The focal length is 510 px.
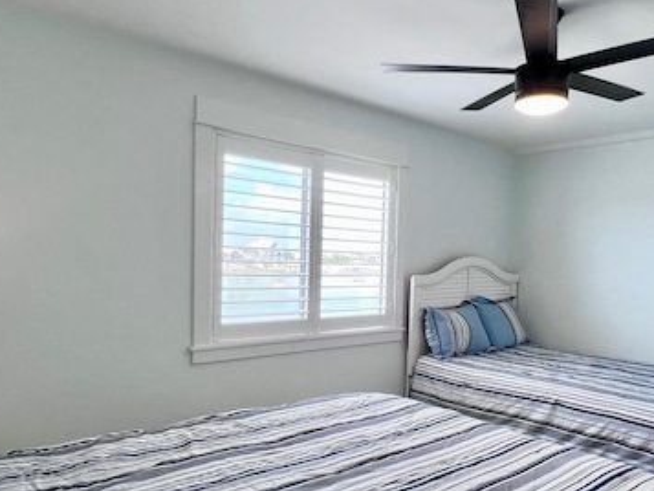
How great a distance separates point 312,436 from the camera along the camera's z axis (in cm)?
190

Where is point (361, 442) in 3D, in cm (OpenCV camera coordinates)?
(13, 74, 184)

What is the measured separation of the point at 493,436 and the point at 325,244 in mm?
1647

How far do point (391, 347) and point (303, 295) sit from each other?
0.88 meters

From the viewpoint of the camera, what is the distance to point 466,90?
9.91ft

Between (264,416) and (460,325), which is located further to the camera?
(460,325)

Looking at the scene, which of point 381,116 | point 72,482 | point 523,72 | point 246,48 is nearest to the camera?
point 72,482

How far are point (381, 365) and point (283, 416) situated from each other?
1.56 meters

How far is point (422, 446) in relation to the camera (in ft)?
5.94

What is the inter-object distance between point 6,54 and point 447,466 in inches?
92.9

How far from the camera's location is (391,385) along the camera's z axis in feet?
11.9

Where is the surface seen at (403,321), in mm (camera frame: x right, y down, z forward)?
(573, 567, 3668)

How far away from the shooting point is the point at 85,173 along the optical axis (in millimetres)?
2402

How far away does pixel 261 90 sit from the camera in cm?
296

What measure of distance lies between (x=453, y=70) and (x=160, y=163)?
1.46m

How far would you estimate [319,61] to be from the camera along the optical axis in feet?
8.92

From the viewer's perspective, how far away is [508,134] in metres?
4.02

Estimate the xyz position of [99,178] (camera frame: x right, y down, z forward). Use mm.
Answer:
(-1030, -293, 2435)

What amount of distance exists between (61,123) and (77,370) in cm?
110

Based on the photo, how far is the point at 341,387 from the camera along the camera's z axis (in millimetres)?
3330

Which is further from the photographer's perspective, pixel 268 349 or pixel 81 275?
pixel 268 349

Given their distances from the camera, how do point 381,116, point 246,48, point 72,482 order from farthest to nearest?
point 381,116 → point 246,48 → point 72,482
